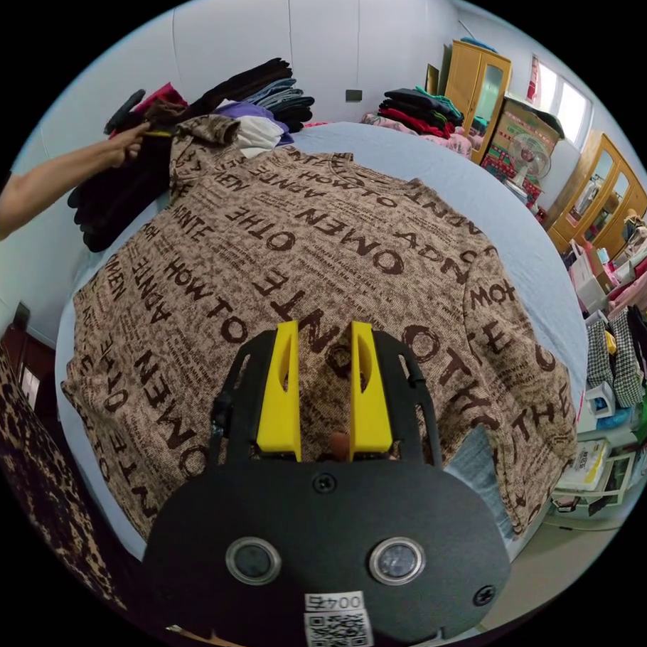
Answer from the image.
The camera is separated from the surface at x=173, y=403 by 14.7 cm.
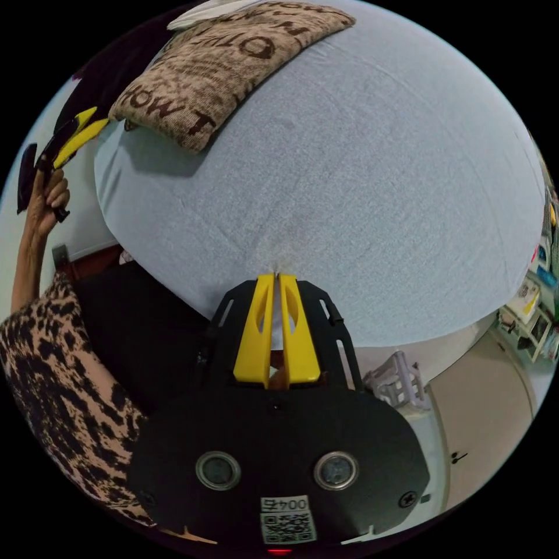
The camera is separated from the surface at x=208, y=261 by 19.6 cm.
